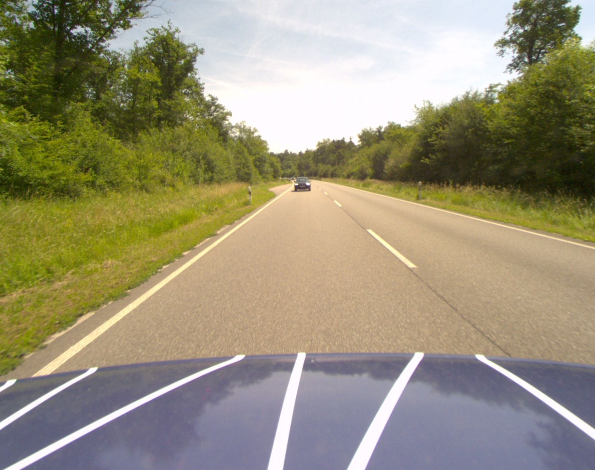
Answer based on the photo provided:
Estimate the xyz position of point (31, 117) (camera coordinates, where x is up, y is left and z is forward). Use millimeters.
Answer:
(4489, 10139, 12811)

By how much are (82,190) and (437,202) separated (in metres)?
16.9

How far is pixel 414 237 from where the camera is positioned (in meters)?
9.05

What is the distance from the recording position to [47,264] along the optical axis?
6847 millimetres

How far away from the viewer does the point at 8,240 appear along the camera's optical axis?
750 cm

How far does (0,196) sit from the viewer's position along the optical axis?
424 inches

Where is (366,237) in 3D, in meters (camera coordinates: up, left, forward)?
(-0.02, -1.84, 9.31)

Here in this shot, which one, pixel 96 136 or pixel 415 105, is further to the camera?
pixel 415 105

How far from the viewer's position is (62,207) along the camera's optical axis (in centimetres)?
1164

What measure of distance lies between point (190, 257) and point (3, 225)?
3.86 m

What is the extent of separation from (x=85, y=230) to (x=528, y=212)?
14.5 metres

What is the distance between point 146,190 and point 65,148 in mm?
5418

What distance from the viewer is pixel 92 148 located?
16899 mm

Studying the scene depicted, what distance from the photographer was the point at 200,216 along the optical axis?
15.2 meters

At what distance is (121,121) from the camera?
1776 inches

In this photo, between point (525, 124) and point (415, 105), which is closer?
point (525, 124)

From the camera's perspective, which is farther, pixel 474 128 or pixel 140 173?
pixel 474 128

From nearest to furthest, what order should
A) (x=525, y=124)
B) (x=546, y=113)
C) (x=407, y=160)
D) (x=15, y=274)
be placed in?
(x=15, y=274), (x=546, y=113), (x=525, y=124), (x=407, y=160)

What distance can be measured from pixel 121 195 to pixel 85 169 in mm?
2058

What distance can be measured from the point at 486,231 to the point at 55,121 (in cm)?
1878

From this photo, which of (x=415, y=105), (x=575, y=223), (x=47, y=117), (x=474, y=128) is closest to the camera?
(x=575, y=223)

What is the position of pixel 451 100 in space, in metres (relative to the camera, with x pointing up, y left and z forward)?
(12.41, -14.22, 30.24)

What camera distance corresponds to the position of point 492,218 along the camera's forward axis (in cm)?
1262
